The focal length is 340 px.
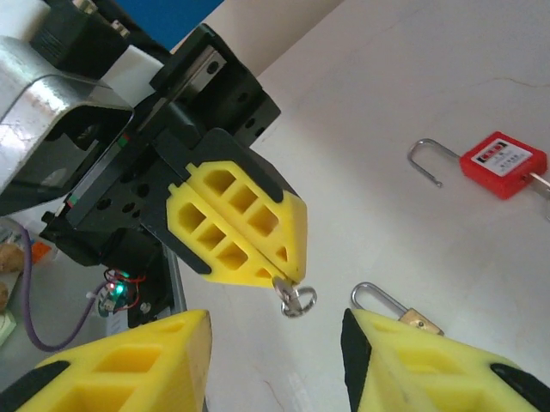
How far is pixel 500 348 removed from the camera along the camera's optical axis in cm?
20.9

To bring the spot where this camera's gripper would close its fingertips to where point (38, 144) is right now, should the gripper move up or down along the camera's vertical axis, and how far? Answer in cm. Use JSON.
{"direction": "up", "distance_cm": 4.8}

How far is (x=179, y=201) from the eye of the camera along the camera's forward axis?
136 millimetres

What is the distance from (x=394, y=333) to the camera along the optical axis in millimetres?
75

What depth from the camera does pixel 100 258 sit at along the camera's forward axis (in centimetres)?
41.7

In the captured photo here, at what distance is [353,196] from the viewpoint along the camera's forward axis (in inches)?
13.62

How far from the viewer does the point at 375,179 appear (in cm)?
34.2

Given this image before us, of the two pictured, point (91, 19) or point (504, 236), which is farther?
point (504, 236)

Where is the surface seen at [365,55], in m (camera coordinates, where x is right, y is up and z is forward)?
(0.133, 0.217, 0.482)

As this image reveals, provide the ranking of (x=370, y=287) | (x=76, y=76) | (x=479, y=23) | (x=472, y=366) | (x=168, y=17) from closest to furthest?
(x=472, y=366) < (x=76, y=76) < (x=370, y=287) < (x=479, y=23) < (x=168, y=17)

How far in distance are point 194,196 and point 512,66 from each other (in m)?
0.353

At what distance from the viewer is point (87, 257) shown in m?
0.404

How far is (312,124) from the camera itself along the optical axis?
45.8cm

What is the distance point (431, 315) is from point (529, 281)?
2.59 inches

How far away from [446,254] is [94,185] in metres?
0.245

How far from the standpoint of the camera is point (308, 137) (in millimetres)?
448

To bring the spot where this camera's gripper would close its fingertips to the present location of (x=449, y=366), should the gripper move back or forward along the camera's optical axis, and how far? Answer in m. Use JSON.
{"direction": "back", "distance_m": 0.028}

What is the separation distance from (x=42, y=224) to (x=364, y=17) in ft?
1.806

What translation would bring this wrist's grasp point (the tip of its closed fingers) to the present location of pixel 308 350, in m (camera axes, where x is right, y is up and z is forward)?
(0.028, -0.087, 0.185)

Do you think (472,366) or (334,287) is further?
(334,287)

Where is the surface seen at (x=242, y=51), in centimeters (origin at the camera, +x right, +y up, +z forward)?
(-6.0, 30.5, 66.2)

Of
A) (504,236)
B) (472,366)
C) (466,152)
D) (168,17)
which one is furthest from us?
(168,17)

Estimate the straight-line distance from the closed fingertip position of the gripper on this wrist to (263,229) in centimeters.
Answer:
5.3

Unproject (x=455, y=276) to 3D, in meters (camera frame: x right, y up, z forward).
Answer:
(0.135, -0.052, 0.247)

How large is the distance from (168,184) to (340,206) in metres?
0.238

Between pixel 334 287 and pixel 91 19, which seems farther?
pixel 334 287

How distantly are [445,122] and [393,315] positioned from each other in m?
0.200
